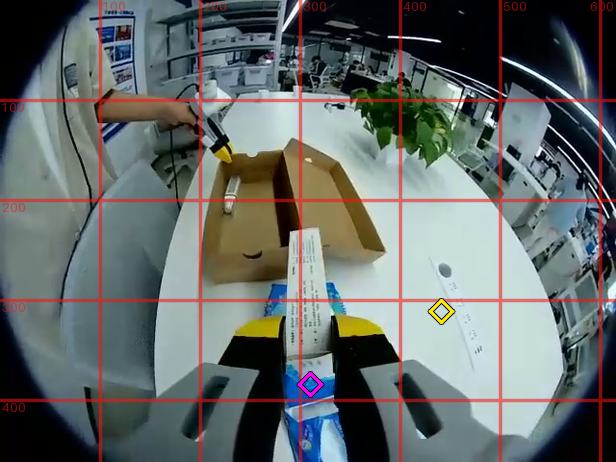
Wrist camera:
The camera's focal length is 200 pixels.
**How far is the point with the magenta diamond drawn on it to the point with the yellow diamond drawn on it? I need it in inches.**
11.4 inches.

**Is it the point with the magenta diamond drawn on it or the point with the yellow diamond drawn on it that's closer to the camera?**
The point with the magenta diamond drawn on it.

